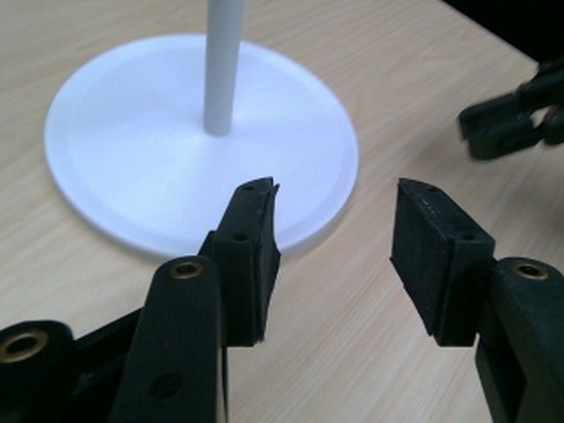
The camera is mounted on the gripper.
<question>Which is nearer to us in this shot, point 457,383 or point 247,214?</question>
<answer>point 247,214</answer>
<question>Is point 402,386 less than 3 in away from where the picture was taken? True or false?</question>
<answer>false</answer>
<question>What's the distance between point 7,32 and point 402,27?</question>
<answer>about 14.7 in</answer>
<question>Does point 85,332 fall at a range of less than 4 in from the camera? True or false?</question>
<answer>false</answer>
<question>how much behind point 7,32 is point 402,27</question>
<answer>about 5.0 in</answer>
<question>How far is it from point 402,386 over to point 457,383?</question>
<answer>about 1.4 in</answer>
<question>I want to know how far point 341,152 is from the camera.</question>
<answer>about 11.0 in</answer>
